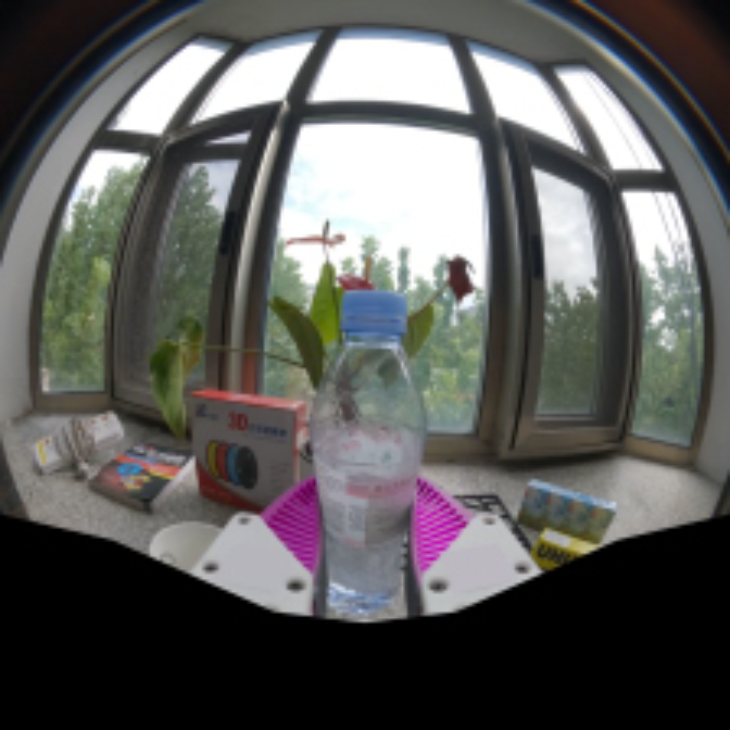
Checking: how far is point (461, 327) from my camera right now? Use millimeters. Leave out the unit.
758

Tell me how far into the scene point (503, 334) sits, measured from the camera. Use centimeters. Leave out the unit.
72.3

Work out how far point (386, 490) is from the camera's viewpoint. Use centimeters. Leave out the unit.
10.1

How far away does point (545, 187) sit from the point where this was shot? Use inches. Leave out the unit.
26.5

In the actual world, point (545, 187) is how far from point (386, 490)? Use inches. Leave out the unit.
41.7

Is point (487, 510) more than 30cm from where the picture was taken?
Yes.

